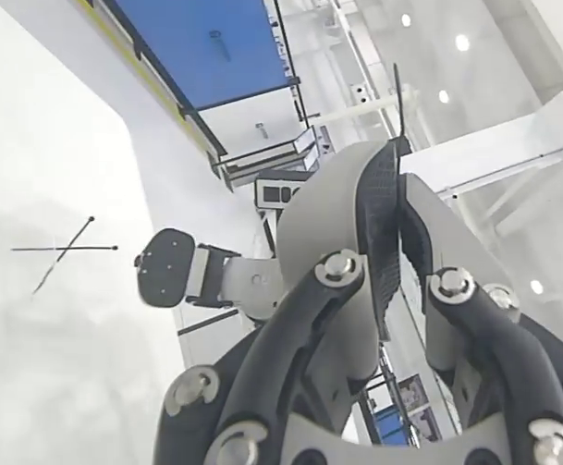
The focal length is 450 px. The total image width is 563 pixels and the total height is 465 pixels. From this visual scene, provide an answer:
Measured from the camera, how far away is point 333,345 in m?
0.092

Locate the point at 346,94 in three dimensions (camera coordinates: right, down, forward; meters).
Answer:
(0.791, -1.732, 5.043)

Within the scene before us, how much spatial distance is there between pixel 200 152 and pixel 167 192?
107.6 centimetres

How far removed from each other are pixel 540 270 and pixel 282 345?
194.82 inches

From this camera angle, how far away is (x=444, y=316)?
0.082 metres

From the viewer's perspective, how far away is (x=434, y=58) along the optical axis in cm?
454.6

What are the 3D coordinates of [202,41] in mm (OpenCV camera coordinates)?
(-550, -1373, 3064)

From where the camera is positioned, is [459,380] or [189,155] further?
[189,155]

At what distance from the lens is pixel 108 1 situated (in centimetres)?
271.4

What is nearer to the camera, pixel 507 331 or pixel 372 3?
pixel 507 331

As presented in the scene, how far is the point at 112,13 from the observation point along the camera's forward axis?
2796mm

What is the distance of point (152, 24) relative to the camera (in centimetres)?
291.0

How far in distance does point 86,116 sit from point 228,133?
347.4 cm

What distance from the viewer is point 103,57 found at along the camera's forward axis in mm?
2650

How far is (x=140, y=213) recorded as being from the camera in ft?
2.575

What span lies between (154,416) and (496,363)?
0.616 metres

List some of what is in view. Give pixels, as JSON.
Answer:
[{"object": "thin black zip tie", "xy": [401, 116]}]

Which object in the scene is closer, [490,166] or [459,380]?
[459,380]
